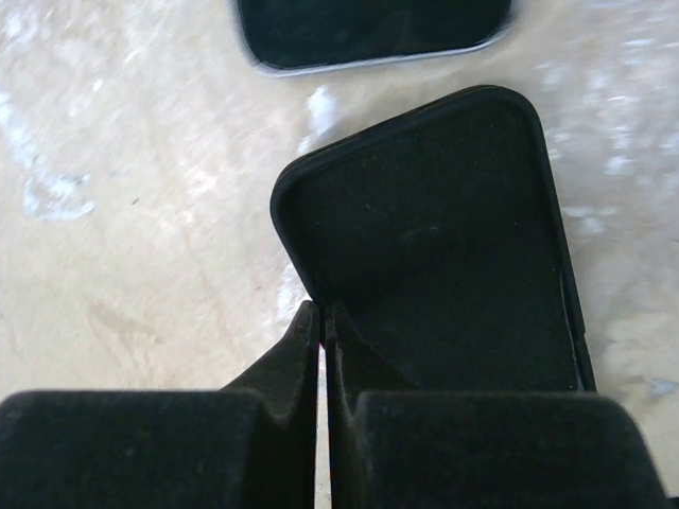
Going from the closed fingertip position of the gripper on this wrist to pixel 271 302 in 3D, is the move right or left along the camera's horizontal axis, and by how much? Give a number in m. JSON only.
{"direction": "left", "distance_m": 0.021}

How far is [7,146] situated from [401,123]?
143mm

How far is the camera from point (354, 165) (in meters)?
0.136

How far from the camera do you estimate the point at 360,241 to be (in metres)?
0.145

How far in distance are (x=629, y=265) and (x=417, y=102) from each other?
83 millimetres

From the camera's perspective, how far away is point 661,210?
0.134 metres

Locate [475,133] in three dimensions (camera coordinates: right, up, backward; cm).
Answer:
(3.7, 3.3, -12.8)

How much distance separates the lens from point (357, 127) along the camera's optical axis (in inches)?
5.43

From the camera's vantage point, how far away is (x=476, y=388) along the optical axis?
16.6 centimetres

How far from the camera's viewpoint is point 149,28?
135 millimetres

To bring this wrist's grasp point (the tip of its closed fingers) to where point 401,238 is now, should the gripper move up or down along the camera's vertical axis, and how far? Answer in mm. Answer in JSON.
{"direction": "up", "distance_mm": 23}

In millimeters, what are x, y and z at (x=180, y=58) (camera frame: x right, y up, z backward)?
(-48, 59, -137)

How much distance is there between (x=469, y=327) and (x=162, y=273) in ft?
0.386

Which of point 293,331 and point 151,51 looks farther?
point 151,51

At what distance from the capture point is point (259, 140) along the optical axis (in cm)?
14.6

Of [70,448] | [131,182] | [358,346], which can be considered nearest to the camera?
[70,448]

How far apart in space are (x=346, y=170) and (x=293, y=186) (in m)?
0.017

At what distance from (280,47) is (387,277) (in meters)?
0.075

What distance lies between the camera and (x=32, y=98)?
153mm

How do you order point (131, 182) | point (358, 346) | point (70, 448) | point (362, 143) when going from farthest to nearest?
point (131, 182), point (362, 143), point (358, 346), point (70, 448)

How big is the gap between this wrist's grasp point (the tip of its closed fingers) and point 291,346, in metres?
0.047

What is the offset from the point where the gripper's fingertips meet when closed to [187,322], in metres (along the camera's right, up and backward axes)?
(-0.059, -0.011, -0.043)

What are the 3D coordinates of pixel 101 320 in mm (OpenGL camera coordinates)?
(-106, -30, -202)

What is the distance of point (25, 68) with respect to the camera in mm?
148

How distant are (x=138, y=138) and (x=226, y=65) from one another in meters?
0.042

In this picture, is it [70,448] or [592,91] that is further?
[592,91]
